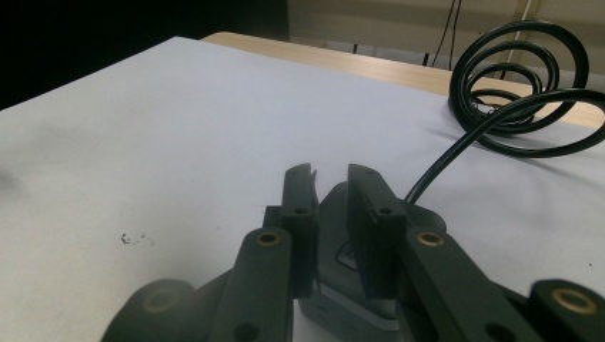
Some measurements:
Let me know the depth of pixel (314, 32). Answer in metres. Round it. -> 1.62 metres.
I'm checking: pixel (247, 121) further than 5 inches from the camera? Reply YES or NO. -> YES.
